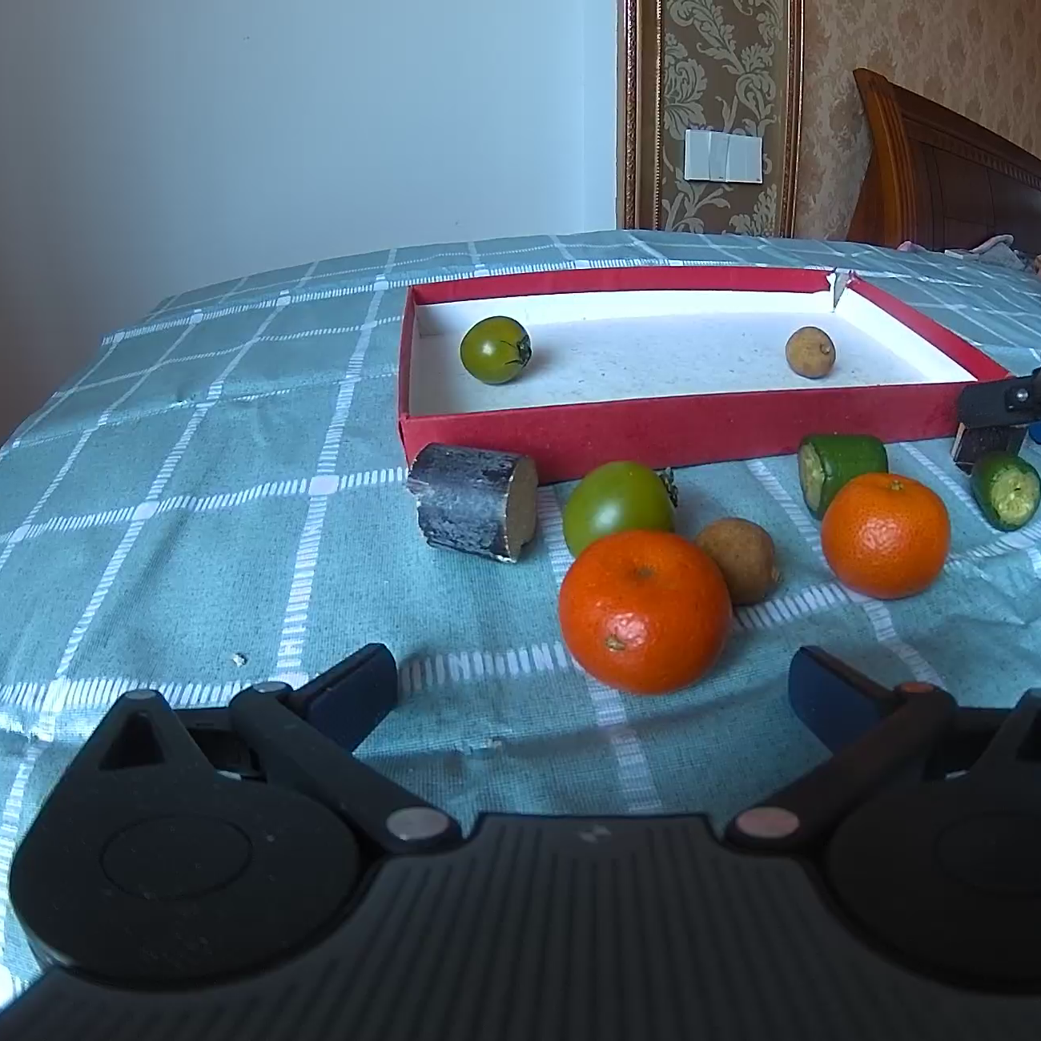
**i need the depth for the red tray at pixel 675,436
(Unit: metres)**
0.228 metres

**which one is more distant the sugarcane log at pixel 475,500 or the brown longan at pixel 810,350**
the brown longan

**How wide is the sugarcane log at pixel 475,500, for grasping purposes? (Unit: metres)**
0.041 metres

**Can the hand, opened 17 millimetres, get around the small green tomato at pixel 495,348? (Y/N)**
N

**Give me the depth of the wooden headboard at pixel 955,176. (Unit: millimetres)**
1143 millimetres

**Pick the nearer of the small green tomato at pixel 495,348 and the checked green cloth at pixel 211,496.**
the checked green cloth

